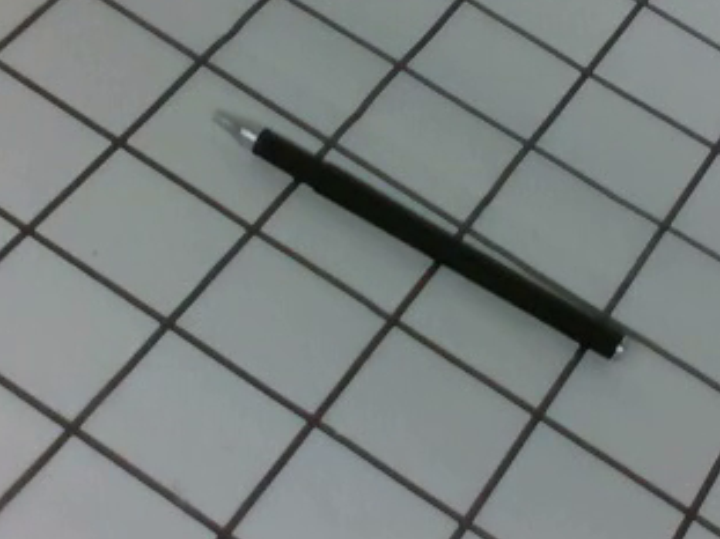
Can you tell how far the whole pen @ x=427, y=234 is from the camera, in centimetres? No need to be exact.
42 cm

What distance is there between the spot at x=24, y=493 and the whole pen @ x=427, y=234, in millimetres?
139 mm

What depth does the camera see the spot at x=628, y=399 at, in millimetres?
408 mm

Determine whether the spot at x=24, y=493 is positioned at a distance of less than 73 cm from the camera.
Yes

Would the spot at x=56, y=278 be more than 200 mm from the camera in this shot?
Yes

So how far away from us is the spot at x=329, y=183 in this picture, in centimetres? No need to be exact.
43 cm

